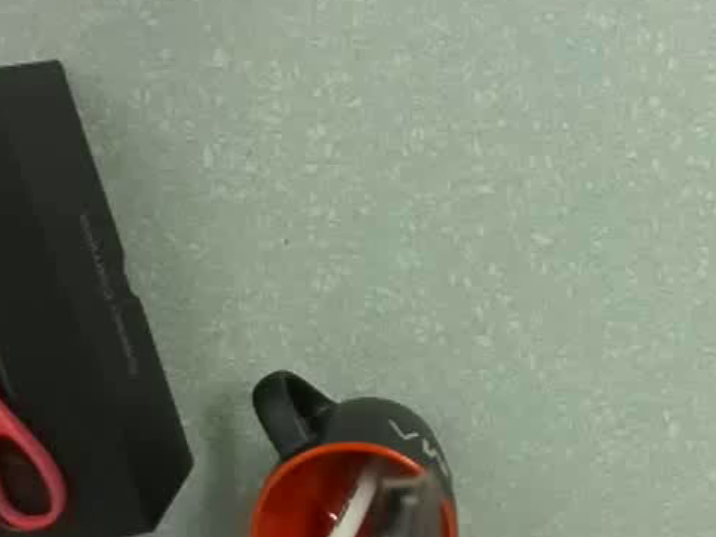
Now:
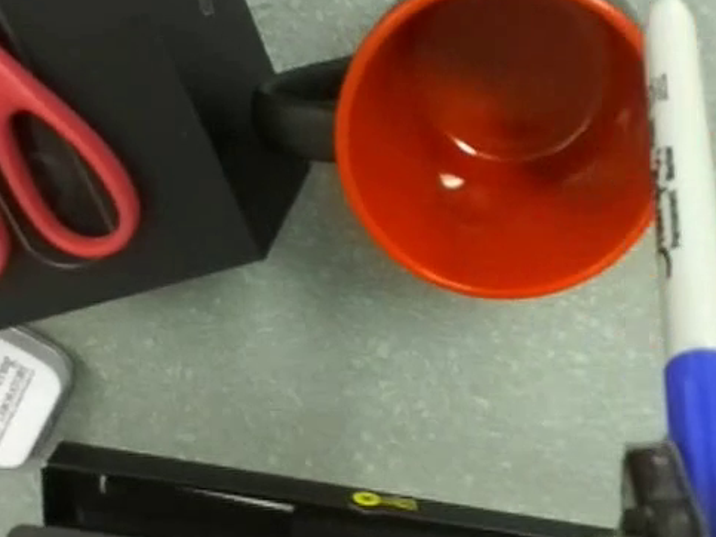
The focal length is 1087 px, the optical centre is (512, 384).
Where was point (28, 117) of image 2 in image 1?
[6, 440]
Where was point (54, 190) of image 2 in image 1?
[11, 485]
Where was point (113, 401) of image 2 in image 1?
out of view
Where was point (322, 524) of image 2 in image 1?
out of view
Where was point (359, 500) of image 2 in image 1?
out of view
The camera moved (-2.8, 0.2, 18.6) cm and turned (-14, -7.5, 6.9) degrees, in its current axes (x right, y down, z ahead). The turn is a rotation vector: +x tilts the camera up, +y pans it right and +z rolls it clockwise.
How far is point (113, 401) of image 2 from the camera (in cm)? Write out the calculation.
In image 1: out of view, so can't triangulate
Depth by eye ~ 43.4 cm
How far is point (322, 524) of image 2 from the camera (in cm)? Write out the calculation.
In image 1: out of view, so can't triangulate
Depth by eye ~ 43.7 cm
